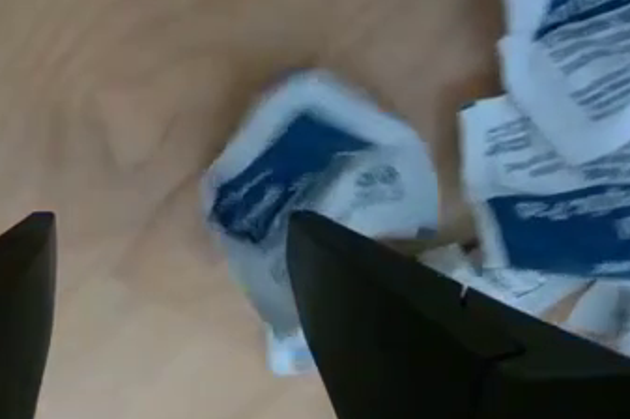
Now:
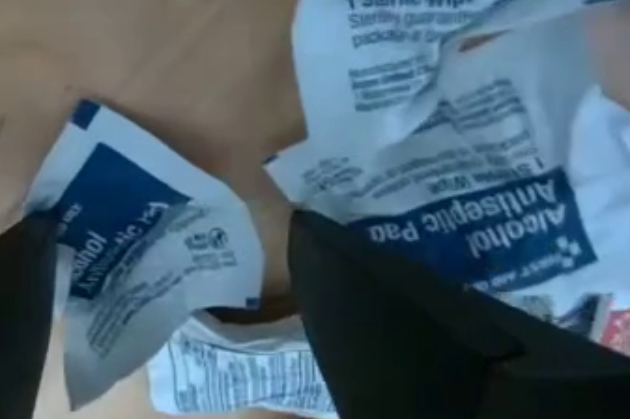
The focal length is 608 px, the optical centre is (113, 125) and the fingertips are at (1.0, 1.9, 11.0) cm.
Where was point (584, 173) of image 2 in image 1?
out of view
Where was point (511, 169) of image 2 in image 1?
out of view
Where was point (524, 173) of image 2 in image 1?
out of view
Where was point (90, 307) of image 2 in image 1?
[262, 249]
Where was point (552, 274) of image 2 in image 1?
out of view
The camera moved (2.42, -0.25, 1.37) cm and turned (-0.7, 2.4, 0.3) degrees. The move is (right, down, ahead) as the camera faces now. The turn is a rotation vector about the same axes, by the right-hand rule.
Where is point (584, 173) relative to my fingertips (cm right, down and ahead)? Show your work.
Match in image 1: out of view, so can't triangulate
Estimated depth ~ 9.1 cm
Right of the camera = (x - centre x) * depth / focal length = (584 - 113) * 9.1 / 608 = 7.0 cm
Down from the camera = (y - centre y) * depth / focal length = (173 - 125) * 9.1 / 608 = 0.7 cm
Offset = (right, down, depth) - fingertips = (7.0, 0.7, 9.1) - (1.0, 1.9, 11.0) = (6.0, -1.2, -1.9) cm
Would the fingertips close on that exact spot? no
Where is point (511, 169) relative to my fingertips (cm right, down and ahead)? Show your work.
Match in image 1: out of view, so can't triangulate
Estimated depth ~ 9.1 cm
Right of the camera = (x - centre x) * depth / focal length = (511 - 113) * 9.1 / 608 = 6.0 cm
Down from the camera = (y - centre y) * depth / focal length = (169 - 125) * 9.1 / 608 = 0.7 cm
Offset = (right, down, depth) - fingertips = (6.0, 0.7, 9.1) - (1.0, 1.9, 11.0) = (5.0, -1.2, -1.9) cm
Would the fingertips close on that exact spot? no
